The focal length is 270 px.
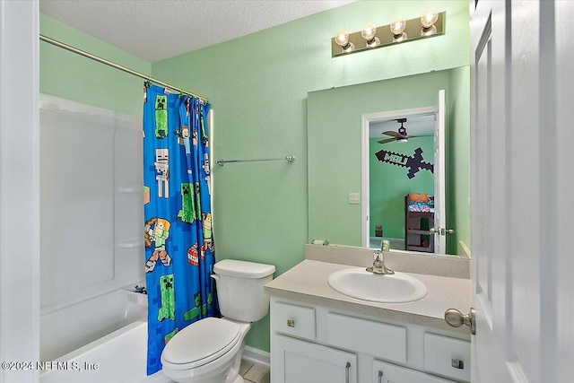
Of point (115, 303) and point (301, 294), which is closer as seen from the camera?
point (301, 294)

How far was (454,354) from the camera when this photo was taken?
1004 millimetres

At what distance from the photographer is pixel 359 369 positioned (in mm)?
1172

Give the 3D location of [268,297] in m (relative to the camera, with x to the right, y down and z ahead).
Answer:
(-0.13, 0.75, 1.89)

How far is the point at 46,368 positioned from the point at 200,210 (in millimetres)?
1155

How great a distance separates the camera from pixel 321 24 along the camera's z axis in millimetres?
1812

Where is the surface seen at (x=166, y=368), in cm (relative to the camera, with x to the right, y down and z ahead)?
(-61, 90, 135)

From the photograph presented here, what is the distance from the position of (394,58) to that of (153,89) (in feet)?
5.09

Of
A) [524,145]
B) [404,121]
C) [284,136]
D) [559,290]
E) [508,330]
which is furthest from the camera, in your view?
[284,136]

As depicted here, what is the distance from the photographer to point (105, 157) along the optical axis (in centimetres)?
208

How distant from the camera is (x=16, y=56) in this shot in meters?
0.50

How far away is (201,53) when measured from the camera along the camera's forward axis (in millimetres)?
2275

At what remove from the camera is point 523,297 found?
1.29ft

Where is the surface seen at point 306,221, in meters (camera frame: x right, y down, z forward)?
(0.14, 0.22, 1.89)

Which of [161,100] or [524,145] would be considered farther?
[161,100]

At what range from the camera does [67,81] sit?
6.18ft

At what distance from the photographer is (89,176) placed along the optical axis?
198 cm

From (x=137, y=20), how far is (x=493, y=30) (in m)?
2.19

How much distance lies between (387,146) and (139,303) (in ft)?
7.18

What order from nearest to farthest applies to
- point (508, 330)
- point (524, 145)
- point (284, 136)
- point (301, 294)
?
point (524, 145) → point (508, 330) → point (301, 294) → point (284, 136)

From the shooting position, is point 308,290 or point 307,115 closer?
point 308,290

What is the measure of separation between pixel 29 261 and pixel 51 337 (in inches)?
70.3

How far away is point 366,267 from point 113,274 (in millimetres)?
1934
